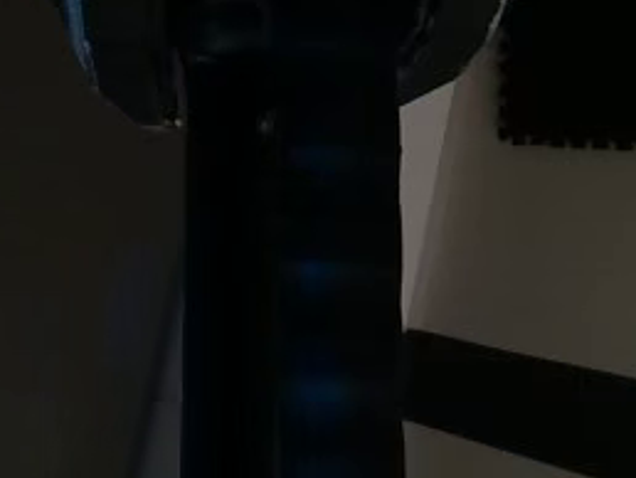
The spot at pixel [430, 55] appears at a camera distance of 0.091 meters.
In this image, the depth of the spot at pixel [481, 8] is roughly 0.087 meters.
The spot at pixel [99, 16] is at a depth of 0.078 meters.
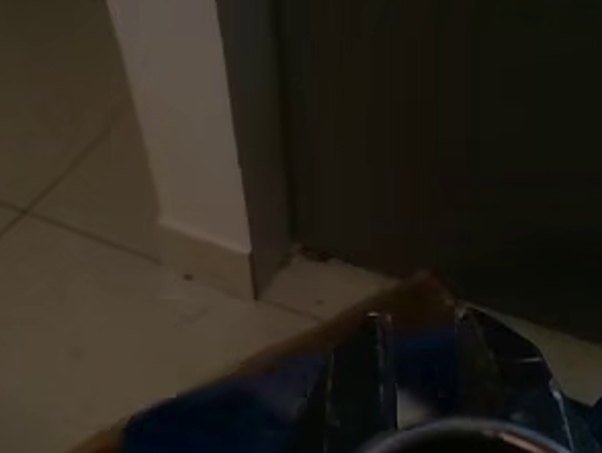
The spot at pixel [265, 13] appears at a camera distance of 0.868 meters.
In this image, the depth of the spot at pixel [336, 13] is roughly 0.840 meters.
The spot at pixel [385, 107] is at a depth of 0.888 meters.
